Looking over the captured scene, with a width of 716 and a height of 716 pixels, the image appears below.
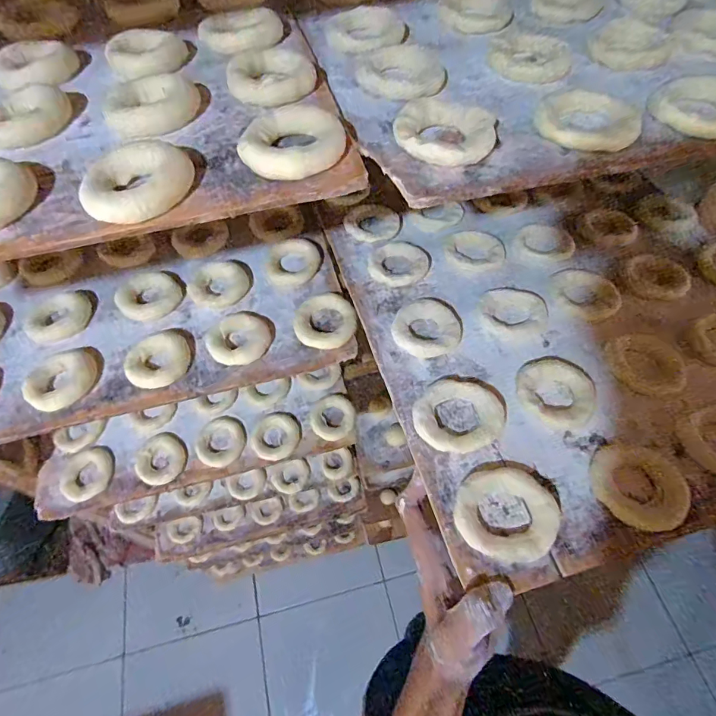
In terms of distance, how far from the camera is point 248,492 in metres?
0.750

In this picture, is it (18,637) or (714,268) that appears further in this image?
(18,637)

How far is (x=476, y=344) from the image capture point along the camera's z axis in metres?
0.399

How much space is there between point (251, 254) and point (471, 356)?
27.2 cm

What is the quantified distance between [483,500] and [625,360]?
7.22 inches

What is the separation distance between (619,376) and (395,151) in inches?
10.35

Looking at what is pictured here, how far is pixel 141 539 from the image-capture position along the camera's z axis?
95.9 cm

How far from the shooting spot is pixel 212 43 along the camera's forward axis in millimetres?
356

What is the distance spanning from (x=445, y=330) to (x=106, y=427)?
475 millimetres

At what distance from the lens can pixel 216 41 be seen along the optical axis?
0.356 m

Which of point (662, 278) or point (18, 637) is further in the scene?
point (18, 637)

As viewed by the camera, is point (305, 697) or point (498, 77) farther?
point (305, 697)

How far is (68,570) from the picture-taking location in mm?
1002

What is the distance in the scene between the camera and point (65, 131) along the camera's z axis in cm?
29.7

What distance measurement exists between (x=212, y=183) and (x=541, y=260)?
343 millimetres

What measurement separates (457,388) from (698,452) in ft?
0.601

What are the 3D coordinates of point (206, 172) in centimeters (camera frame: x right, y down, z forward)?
(-9.1, -11.2, 26.7)

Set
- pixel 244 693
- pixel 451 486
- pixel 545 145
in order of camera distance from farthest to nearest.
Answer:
pixel 244 693
pixel 451 486
pixel 545 145

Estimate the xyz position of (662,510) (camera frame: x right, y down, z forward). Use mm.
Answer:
(208, 104, 302)

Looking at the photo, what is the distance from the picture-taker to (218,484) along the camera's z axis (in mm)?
745

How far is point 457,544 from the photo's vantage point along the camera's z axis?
30.2 cm

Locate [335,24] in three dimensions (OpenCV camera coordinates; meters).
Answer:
(-0.019, -0.282, 0.373)

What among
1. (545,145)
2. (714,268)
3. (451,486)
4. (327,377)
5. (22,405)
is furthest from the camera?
(327,377)
